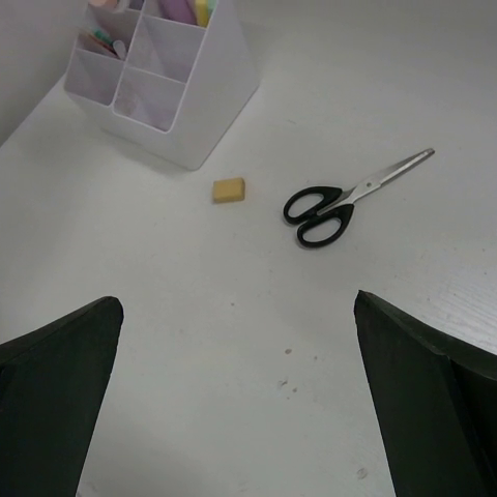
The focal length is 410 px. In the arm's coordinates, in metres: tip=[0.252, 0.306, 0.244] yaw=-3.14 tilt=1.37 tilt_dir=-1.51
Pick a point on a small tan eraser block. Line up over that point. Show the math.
Small tan eraser block: pixel (227, 191)
Going straight down, the gripper lands at: (323, 395)
Gap right in the picture ~ -0.080 m
Gap up in the picture ~ 0.207 m
Picture right, in the arm's axes = (cos(yaw), sin(yaw)) = (cos(-3.14), sin(-3.14)) = (-1.000, -0.002)
Picture up, in the arm's axes = (-sin(yaw), cos(yaw)) = (0.002, -1.000)
Move = gap right * picture right + gap up * picture up = -0.080 * (-1.000, -0.002) + 0.207 * (0.002, -1.000) = (0.080, -0.207) m
Goal = tip + move = (0.252, 0.306) + (0.080, -0.207) = (0.332, 0.099) m
Distance to move = sqrt(0.080**2 + (-0.207)**2) = 0.222 m
Lined up before moving (within 0.02 m)? 0.222 >= 0.02, so no
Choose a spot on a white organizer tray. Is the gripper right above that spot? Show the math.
White organizer tray: pixel (211, 75)
Going straight down, the gripper lands at: (323, 395)
Gap right in the picture ~ -0.074 m
Gap up in the picture ~ 0.302 m
Picture right, in the arm's axes = (cos(yaw), sin(yaw)) = (cos(-3.14), sin(-3.14)) = (-1.000, -0.002)
Picture up, in the arm's axes = (-sin(yaw), cos(yaw)) = (0.002, -1.000)
Move = gap right * picture right + gap up * picture up = -0.074 * (-1.000, -0.002) + 0.302 * (0.002, -1.000) = (0.075, -0.302) m
Goal = tip + move = (0.252, 0.306) + (0.075, -0.302) = (0.327, 0.004) m
Distance to move = sqrt(0.075**2 + (-0.302)**2) = 0.311 m
Lined up (within 0.02 m)? 0.311 >= 0.02, so no
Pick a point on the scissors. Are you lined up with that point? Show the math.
Scissors: pixel (335, 206)
Going straight down, the gripper lands at: (323, 395)
Gap right in the picture ~ 0.029 m
Gap up in the picture ~ 0.172 m
Picture right, in the arm's axes = (cos(yaw), sin(yaw)) = (cos(-3.14), sin(-3.14)) = (-1.000, -0.002)
Picture up, in the arm's axes = (-sin(yaw), cos(yaw)) = (0.002, -1.000)
Move = gap right * picture right + gap up * picture up = 0.029 * (-1.000, -0.002) + 0.172 * (0.002, -1.000) = (-0.029, -0.172) m
Goal = tip + move = (0.252, 0.306) + (-0.029, -0.172) = (0.223, 0.134) m
Distance to move = sqrt((-0.029)**2 + (-0.172)**2) = 0.174 m
Lined up (within 0.02 m)? 0.174 >= 0.02, so no
